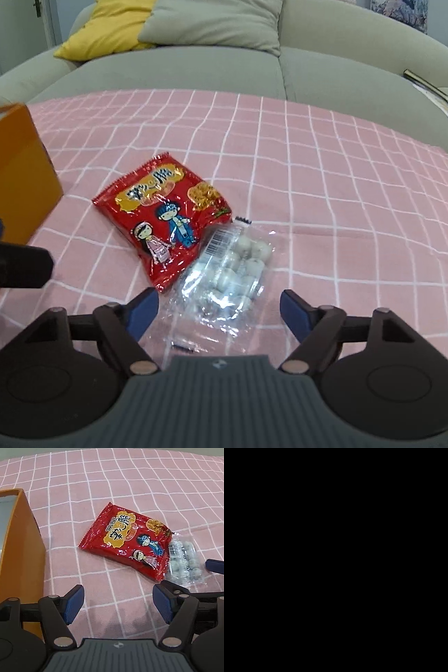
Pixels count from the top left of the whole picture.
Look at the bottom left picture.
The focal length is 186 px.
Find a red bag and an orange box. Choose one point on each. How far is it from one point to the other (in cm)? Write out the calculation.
Red bag: pixel (130, 542), depth ≈ 24.6 cm
Orange box: pixel (23, 547), depth ≈ 16.1 cm
Gap in the image plane ≈ 10.7 cm
Depth gap = 24.6 - 16.1 = 8.5 cm
Distance = sqrt(gap in the image plane^2 + depth gap^2) = sqrt(10.7^2 + 8.5^2) = 13.7 cm
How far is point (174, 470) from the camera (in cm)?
39.7
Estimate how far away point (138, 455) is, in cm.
41.5
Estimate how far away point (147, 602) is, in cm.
22.6
